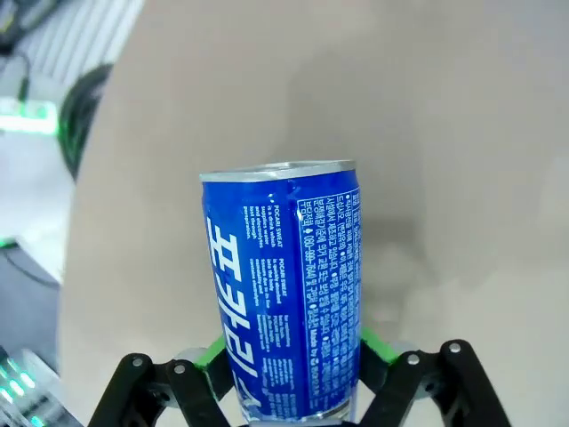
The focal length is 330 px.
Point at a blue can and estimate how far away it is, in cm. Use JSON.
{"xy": [289, 294], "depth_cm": 9.3}
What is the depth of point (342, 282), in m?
0.098
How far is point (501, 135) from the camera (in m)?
0.197
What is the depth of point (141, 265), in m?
0.305
